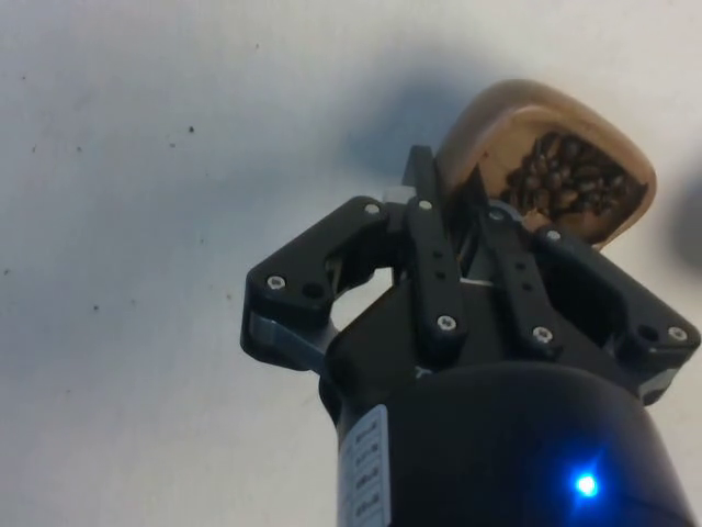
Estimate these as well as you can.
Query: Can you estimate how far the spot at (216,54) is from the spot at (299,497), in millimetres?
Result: ~324 mm
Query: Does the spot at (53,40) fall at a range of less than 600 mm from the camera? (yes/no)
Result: Yes
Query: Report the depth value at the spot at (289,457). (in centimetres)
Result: Depth: 44.7 cm.
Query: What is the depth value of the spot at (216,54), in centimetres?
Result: Around 26.9 cm.
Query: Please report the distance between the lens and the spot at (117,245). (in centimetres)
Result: That's 32.3 cm.
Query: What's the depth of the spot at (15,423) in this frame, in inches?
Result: 15.6 in, roughly.
